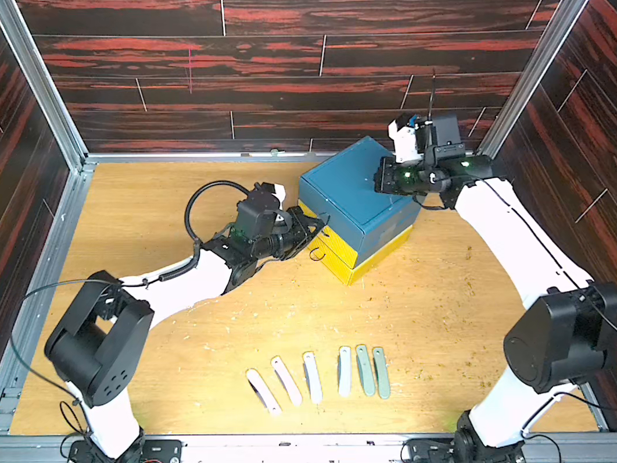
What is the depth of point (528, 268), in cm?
49.7
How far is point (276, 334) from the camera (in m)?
0.908
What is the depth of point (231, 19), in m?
0.924
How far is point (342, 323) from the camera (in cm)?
92.3
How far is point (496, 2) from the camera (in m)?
0.901
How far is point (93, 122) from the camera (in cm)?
116.9
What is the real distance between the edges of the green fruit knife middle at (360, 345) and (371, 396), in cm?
9.8
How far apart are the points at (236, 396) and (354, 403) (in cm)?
22.8
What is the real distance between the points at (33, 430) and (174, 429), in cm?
25.8
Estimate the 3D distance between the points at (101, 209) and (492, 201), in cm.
94.1
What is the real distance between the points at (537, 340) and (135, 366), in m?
0.458
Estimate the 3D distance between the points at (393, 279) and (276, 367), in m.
0.343
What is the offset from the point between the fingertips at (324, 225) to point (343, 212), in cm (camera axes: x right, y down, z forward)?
3.2, -2.8, -2.6
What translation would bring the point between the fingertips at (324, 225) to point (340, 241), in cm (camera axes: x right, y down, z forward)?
3.6, 3.4, 2.3
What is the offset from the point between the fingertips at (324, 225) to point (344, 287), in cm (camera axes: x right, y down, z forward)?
6.2, 14.7, 11.6
